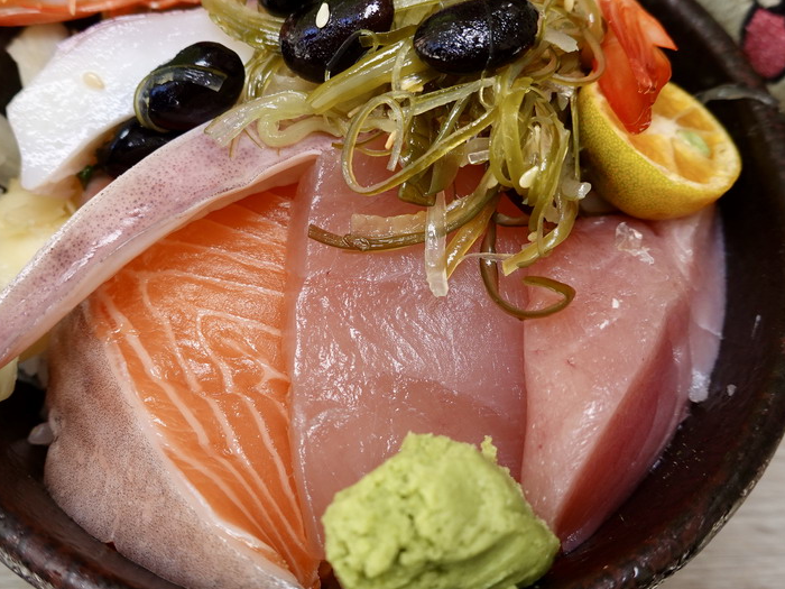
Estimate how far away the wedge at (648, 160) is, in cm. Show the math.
Edge pixels: (583, 150), (738, 151)
Physical span ~ 2.5 cm
Span in the image = sqrt((738 - 583)**2 + (151 - 150)**2) = 155 px
Focal length ~ 900 px
Depth = focal length * physical span / span in the image = 900 * 2.5 / 155 = 14.5 cm
